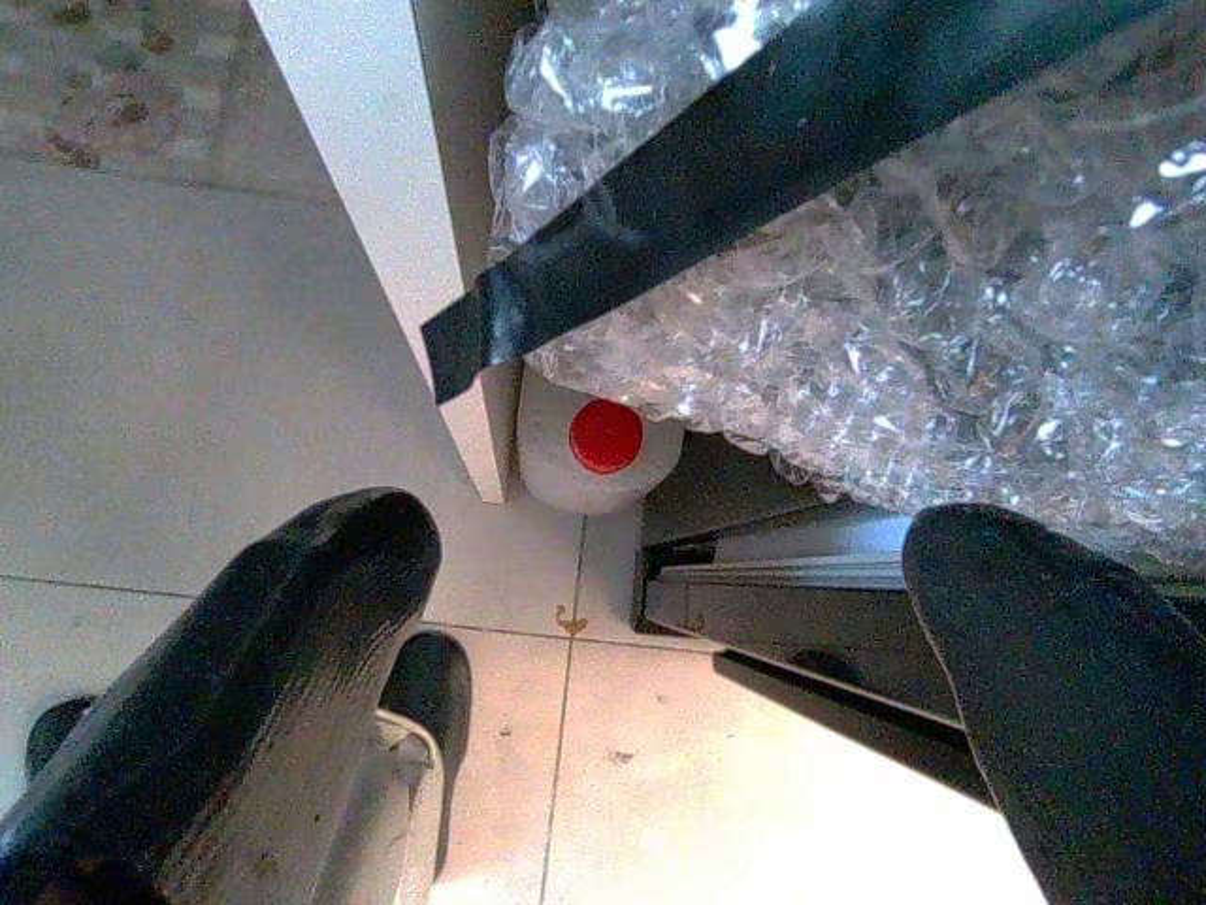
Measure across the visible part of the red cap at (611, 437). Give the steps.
Real size: about 4.4 cm
Opposite edges: (570, 437), (641, 437)
Size in the image = 641 - 570 = 71 px
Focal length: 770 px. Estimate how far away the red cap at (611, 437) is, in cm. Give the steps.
Distance from the camera = focal length * real size / size in the image = 770 * 4.4 / 71 = 47.7 cm
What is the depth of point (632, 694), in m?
0.656
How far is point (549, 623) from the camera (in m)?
0.658
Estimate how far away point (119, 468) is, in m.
0.640
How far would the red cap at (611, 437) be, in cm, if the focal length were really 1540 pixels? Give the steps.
Distance from the camera = focal length * real size / size in the image = 1540 * 4.4 / 71 = 95.4 cm
